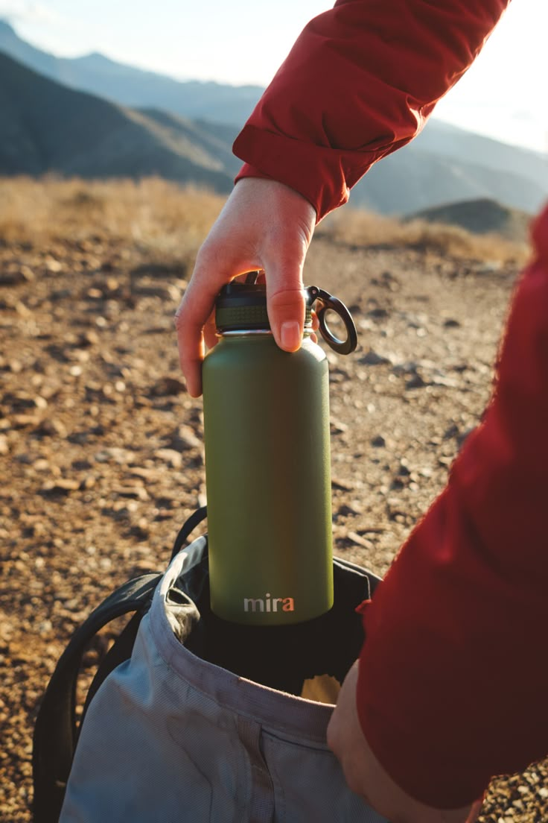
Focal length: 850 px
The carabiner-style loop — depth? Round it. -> 70 cm
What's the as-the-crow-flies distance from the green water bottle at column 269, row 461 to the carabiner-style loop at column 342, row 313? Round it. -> 15 cm
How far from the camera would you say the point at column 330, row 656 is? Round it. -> 71 cm
